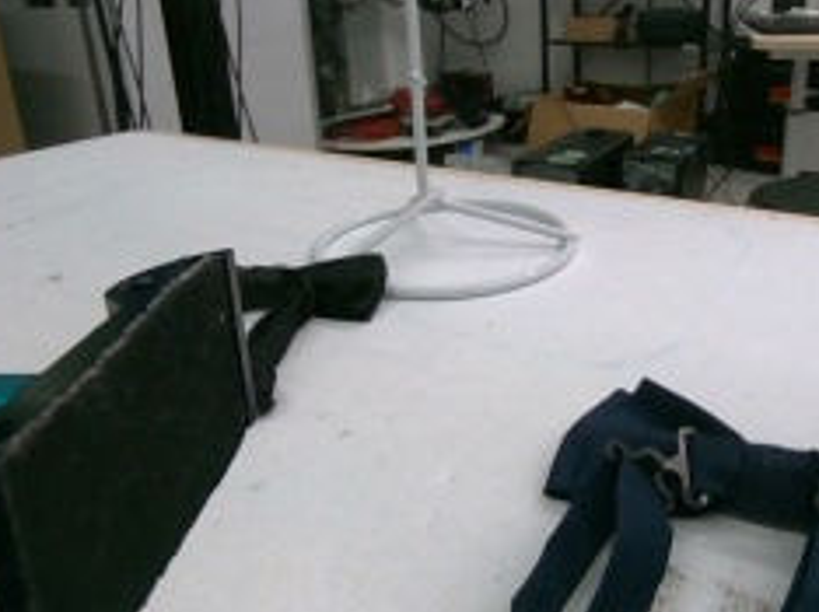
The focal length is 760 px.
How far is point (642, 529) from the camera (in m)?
0.177
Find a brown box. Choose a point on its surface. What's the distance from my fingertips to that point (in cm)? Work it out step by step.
Where the fingertips would meet: at (585, 291), depth ≈ 11.2 cm
Brown box: at (635, 110), depth ≈ 256.7 cm
Ahead = object depth - fingertip depth = 256.7 - 11.2 = 245.5 cm
Right of the fingertips ≈ 36.2 cm
Down from the fingertips ≈ -46.7 cm
Total distance = sqrt(ahead^2 + right^2 + down^2) = sqrt(245.5^2 + 36.2^2 + (-46.7)^2) = 252.5 cm
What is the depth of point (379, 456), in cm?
23.5
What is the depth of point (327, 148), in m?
2.969
